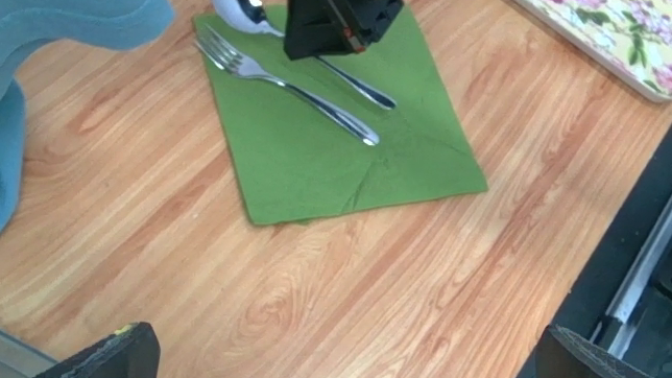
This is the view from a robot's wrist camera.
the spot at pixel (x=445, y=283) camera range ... 50.1 cm.
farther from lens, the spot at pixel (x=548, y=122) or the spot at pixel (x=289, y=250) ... The spot at pixel (x=548, y=122).
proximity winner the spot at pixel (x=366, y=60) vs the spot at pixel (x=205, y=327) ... The spot at pixel (x=205, y=327).
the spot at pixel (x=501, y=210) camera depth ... 54.5 cm.
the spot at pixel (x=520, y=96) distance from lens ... 61.3 cm.
